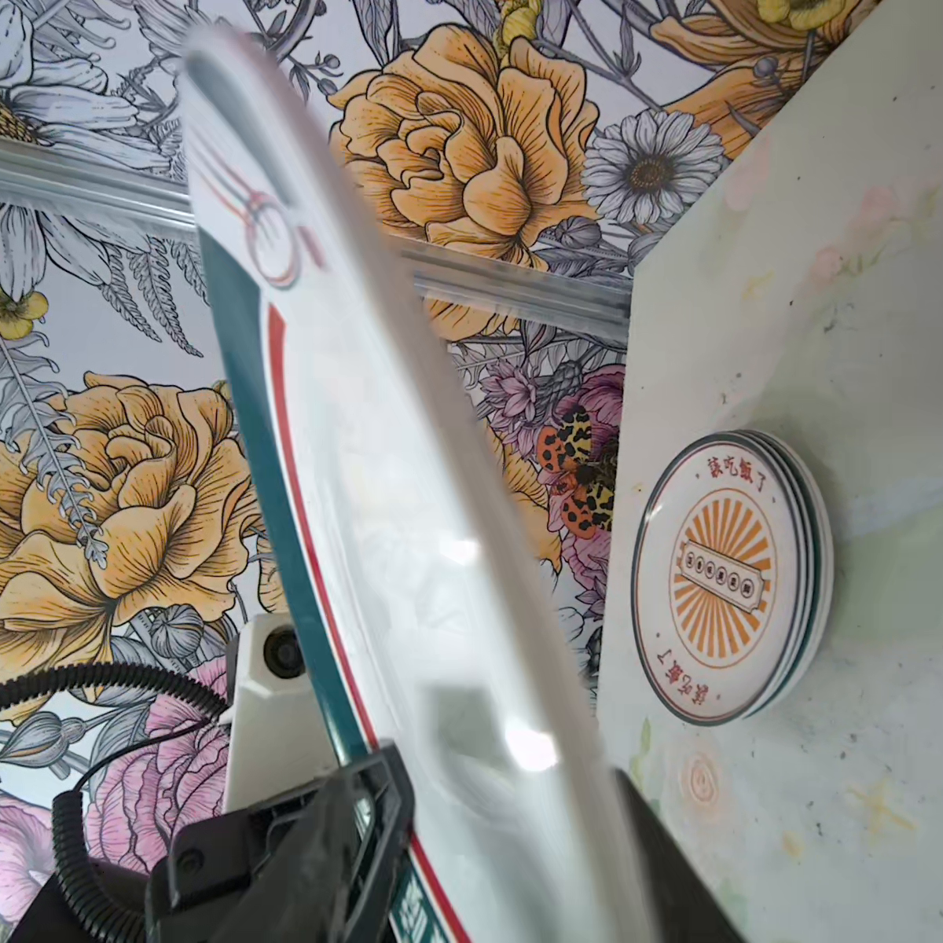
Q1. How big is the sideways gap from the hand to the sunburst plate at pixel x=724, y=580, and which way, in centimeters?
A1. 16.9cm right, approximately.

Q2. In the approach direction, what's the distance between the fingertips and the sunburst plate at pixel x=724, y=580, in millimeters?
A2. 227mm forward.

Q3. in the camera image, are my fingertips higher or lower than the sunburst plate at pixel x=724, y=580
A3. The fingertips are lower in the camera image.

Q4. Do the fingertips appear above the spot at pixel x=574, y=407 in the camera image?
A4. No.

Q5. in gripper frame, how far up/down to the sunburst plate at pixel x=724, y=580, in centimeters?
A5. Go 11.5cm down.

